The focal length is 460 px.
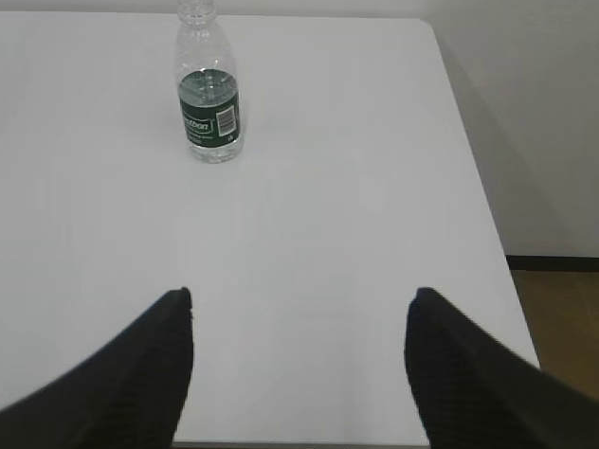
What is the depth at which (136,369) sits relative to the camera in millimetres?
84

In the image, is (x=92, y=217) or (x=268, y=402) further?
(x=92, y=217)

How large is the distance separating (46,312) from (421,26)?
62.1cm

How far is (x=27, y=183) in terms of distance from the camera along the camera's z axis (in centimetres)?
48.0

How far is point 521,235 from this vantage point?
3.928ft

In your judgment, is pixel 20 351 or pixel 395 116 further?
pixel 395 116

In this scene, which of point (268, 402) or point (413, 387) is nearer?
point (413, 387)

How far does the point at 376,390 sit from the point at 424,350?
0.28 meters

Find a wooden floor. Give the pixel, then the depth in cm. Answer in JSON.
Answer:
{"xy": [564, 318], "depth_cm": 125.7}

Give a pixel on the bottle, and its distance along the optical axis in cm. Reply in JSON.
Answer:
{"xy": [208, 91], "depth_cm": 43.5}

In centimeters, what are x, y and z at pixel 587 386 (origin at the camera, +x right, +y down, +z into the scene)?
(69.8, 39.2, 115.0)

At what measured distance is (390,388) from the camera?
362 mm

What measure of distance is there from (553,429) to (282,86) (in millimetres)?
573

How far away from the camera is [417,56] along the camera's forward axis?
645 mm

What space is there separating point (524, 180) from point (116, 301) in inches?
35.82

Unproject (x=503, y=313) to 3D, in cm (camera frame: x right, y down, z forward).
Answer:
(17.5, 7.6, 40.4)

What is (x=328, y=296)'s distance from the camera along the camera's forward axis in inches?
16.15

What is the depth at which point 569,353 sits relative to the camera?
1.20 meters

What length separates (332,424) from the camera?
34.6 centimetres
